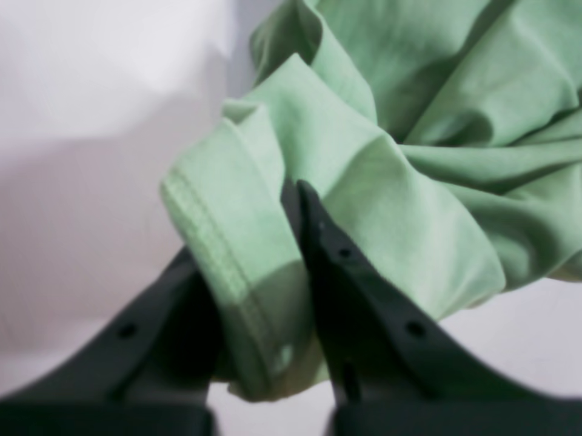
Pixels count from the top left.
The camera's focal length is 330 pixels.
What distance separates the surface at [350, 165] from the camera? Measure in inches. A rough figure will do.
5 in
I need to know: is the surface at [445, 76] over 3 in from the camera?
Yes
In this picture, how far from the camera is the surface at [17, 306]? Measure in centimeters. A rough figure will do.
19 cm
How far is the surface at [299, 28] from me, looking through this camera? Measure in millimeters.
135 mm
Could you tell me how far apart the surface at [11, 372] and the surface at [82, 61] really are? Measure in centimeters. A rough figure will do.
19 cm
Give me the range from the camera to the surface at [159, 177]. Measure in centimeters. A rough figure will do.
17 cm
